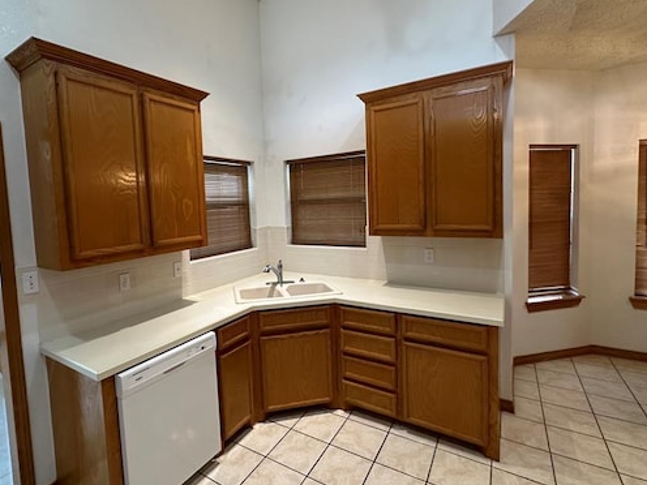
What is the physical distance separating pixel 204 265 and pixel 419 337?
5.59 ft

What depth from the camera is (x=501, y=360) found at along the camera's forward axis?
2715mm

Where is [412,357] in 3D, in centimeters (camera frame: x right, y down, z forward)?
(55, 74, 228)

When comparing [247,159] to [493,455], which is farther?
[247,159]

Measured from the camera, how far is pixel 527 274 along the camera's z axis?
132 inches

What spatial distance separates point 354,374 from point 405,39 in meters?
2.61

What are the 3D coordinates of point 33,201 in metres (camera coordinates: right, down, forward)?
(-1.55, -0.22, 1.60)

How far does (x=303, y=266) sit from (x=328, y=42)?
209cm

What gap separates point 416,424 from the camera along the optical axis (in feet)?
7.71

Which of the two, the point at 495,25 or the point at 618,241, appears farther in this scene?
the point at 618,241

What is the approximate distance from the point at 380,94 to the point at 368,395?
218 cm

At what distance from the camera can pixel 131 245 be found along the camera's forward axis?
1799 millimetres

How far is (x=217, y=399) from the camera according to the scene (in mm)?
2011

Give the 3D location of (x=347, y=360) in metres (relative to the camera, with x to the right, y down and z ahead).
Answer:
(0.15, 0.85, 2.51)

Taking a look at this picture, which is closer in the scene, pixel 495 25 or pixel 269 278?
pixel 495 25

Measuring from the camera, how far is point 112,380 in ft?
4.77

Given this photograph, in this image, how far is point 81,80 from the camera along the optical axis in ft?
4.97

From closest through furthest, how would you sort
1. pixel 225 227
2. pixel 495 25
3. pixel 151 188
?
pixel 151 188, pixel 495 25, pixel 225 227

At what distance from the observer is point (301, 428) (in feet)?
7.93

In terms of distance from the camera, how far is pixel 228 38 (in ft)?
9.34

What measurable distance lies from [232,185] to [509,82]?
2.31m

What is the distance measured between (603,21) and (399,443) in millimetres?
3102

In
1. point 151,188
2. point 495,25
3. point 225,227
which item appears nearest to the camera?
point 151,188
